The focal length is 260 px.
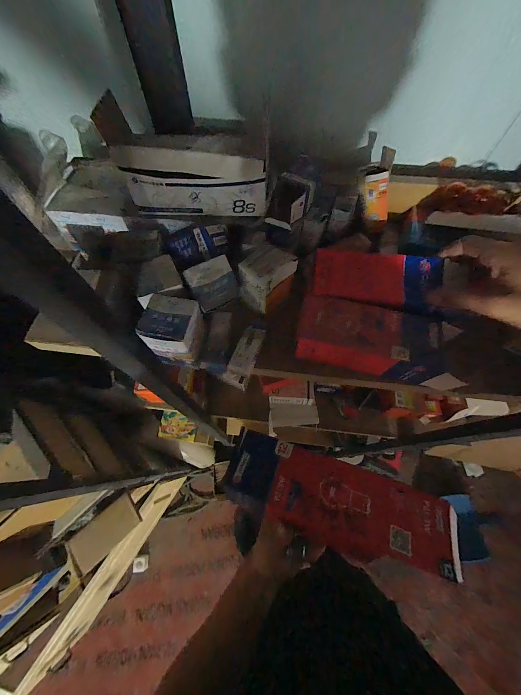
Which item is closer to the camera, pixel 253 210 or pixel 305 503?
pixel 305 503

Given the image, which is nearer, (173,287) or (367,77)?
(173,287)

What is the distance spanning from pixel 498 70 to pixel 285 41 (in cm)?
24.1

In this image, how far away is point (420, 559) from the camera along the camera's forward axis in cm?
19.7

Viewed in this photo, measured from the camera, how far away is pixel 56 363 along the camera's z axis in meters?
0.683

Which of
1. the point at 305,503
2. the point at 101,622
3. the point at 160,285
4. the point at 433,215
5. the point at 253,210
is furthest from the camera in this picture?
the point at 101,622

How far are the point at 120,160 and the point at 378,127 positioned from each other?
32.6cm

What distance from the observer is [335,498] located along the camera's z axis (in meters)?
0.223

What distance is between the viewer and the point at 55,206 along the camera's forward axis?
0.305 metres

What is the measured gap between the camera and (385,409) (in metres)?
0.587

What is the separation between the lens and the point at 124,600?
3.691 ft

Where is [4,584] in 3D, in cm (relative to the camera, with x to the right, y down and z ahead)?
(-47.5, 44.0, 47.5)

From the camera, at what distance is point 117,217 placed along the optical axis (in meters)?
0.309

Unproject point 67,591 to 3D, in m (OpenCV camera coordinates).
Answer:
(-0.813, 1.027, 1.079)

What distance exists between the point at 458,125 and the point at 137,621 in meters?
1.836

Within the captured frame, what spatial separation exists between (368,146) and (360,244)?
0.137 m

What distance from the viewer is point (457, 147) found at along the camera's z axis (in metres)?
0.351

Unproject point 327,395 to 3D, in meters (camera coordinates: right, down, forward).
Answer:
(0.164, 0.117, 0.627)

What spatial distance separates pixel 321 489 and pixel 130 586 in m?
1.456

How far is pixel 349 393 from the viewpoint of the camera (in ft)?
2.021

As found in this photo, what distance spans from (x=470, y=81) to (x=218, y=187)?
1.068 feet

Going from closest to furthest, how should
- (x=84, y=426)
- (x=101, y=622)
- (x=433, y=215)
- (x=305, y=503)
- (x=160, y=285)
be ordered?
(x=305, y=503), (x=160, y=285), (x=433, y=215), (x=84, y=426), (x=101, y=622)
